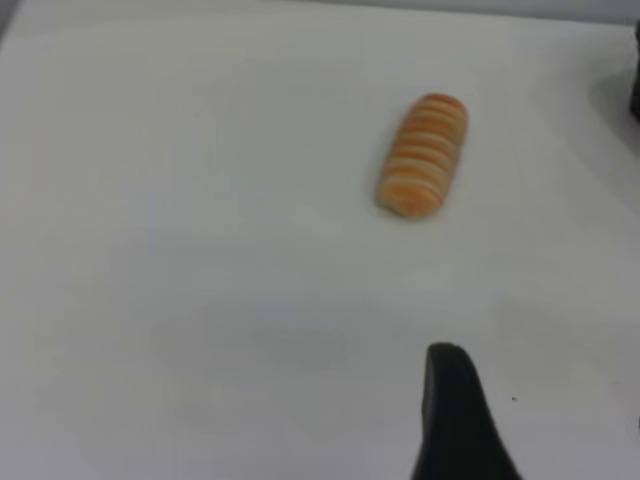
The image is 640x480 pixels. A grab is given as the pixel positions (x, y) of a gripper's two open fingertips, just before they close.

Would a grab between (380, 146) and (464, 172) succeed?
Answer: Yes

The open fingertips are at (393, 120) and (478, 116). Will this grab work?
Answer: No

